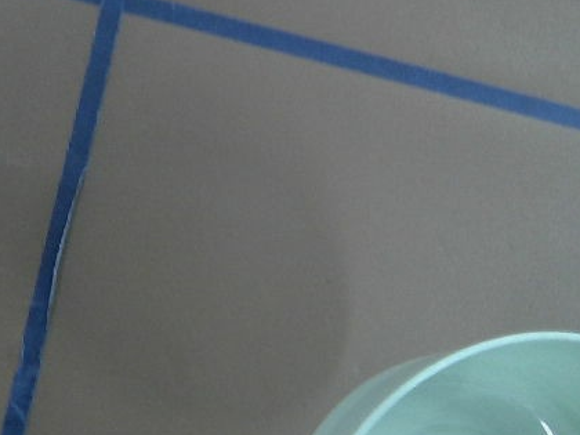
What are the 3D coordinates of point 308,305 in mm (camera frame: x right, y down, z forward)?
(8, 39, 287)

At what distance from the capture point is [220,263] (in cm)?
28.1

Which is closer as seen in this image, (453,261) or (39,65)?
(39,65)

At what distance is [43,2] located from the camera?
279 millimetres

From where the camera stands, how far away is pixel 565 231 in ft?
1.024

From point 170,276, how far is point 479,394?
13.3 cm

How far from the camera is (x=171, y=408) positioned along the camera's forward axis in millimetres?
271

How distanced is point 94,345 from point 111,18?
0.474ft

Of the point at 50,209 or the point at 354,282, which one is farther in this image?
the point at 354,282

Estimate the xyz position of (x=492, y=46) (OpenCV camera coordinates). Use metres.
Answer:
(0.095, -0.081, 0.315)

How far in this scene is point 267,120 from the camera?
11.49 inches

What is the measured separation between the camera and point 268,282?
0.933 ft

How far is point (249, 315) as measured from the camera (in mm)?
281

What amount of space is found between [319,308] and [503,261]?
0.089 metres

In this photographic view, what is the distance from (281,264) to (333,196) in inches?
1.54

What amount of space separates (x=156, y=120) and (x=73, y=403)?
5.02 inches

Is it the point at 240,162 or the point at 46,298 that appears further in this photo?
the point at 240,162

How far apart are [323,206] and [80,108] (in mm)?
116

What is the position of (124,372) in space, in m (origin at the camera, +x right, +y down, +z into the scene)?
(-0.071, 0.066, 0.269)

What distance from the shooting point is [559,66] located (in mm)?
320

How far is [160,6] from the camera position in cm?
28.8
